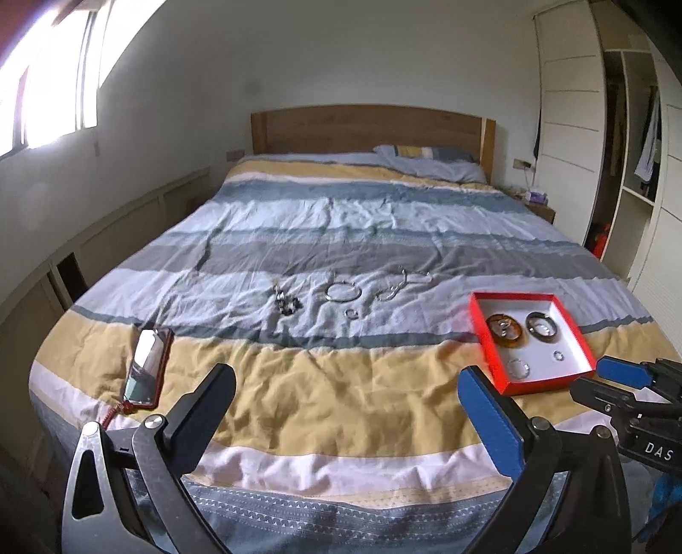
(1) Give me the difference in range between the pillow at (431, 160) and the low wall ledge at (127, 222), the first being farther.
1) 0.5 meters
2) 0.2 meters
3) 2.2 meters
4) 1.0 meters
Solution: 1
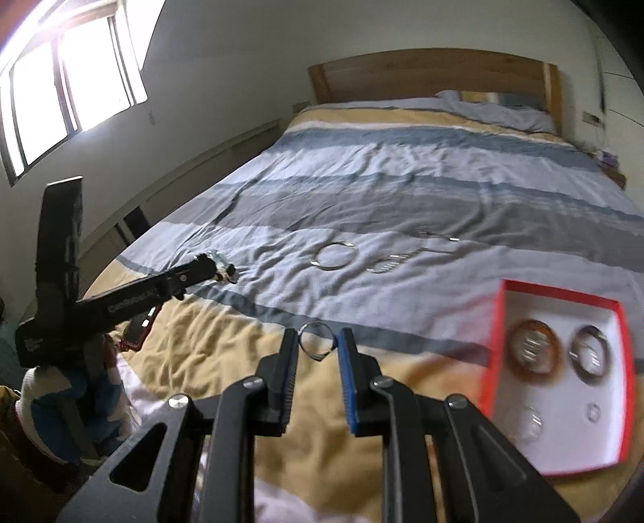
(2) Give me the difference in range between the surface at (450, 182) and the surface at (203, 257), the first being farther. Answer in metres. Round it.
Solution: 0.3 meters
